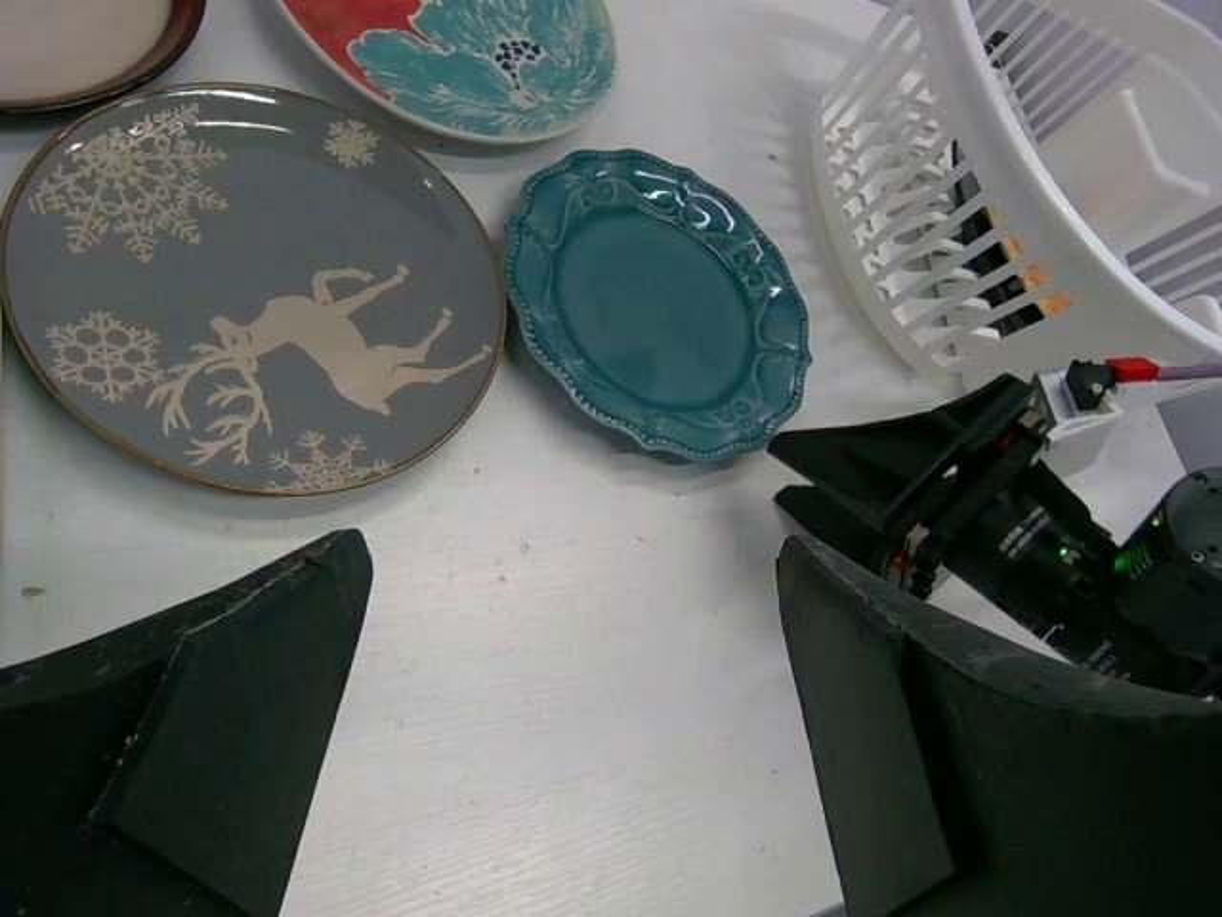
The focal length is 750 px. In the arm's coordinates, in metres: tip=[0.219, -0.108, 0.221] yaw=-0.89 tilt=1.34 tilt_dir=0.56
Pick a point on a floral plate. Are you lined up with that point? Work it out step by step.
Floral plate: at (489, 71)
Going straight down, the gripper lands at: (367, 683)
Gap right in the image ≈ 0.023 m
Gap up in the image ≈ 0.360 m
Image right, in the arm's axes = (cos(yaw), sin(yaw)) = (cos(-0.89), sin(-0.89)) = (0.629, -0.777)
Image up, in the arm's axes = (-sin(yaw), cos(yaw)) = (0.777, 0.629)
Move = gap right · image right + gap up · image up = 0.023 · (0.629, -0.777) + 0.360 · (0.777, 0.629) = (0.294, 0.209) m
Target = tip + move = (0.219, -0.108) + (0.294, 0.209) = (0.513, 0.101) m
Length of the move = √(0.294² + 0.209²) = 0.361 m
Lined up (within 0.02 m)? 0.361 ≥ 0.02, so no
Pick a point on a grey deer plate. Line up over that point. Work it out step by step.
Grey deer plate: at (249, 285)
Going straight down, the gripper lands at: (367, 683)
Gap right in the image ≈ -0.079 m
Gap up in the image ≈ 0.174 m
Image right, in the arm's axes = (cos(yaw), sin(yaw)) = (cos(-0.89), sin(-0.89)) = (0.629, -0.777)
Image up, in the arm's axes = (-sin(yaw), cos(yaw)) = (0.777, 0.629)
Move = gap right · image right + gap up · image up = -0.079 · (0.629, -0.777) + 0.174 · (0.777, 0.629) = (0.086, 0.171) m
Target = tip + move = (0.219, -0.108) + (0.086, 0.171) = (0.305, 0.063) m
Length of the move = √(0.086² + 0.171²) = 0.191 m
Lined up already (within 0.02 m)? 0.191 ≥ 0.02, so no
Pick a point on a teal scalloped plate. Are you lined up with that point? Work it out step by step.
Teal scalloped plate: at (655, 300)
Going straight down, the gripper lands at: (367, 683)
Gap right in the image ≈ 0.139 m
Gap up in the image ≈ 0.232 m
Image right, in the arm's axes = (cos(yaw), sin(yaw)) = (cos(-0.89), sin(-0.89)) = (0.629, -0.777)
Image up, in the arm's axes = (-sin(yaw), cos(yaw)) = (0.777, 0.629)
Move = gap right · image right + gap up · image up = 0.139 · (0.629, -0.777) + 0.232 · (0.777, 0.629) = (0.268, 0.038) m
Target = tip + move = (0.219, -0.108) + (0.268, 0.038) = (0.487, -0.070) m
Length of the move = √(0.268² + 0.038²) = 0.271 m
Lined up (within 0.02 m)? 0.271 ≥ 0.02, so no
